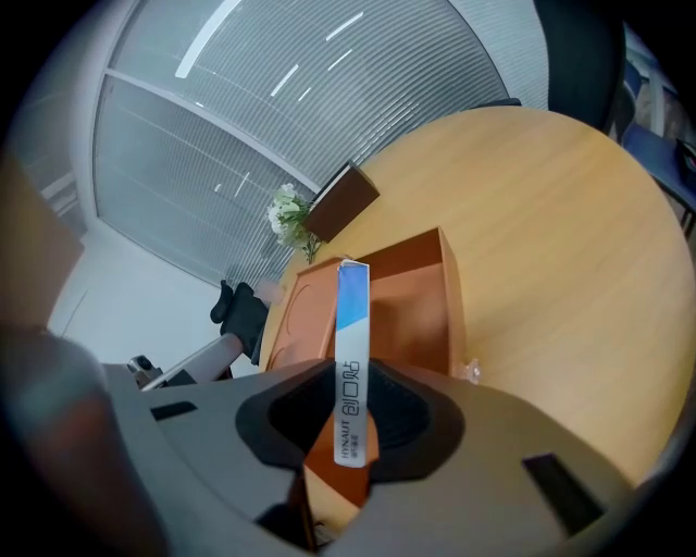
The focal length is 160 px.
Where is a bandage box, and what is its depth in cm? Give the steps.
Location: (351, 358)
Endpoints: (334, 364), (367, 364)
Size in the image = 367 − 334 = 33 px
Real size ≈ 2.1 cm
Distance = focal length × real size ÷ size in the image = 160 × 2.1 ÷ 33 = 10.2 cm
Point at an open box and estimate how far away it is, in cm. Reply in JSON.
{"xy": [409, 309], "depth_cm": 17.8}
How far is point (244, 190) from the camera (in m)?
0.67
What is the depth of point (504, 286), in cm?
11.8
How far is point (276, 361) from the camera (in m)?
0.22
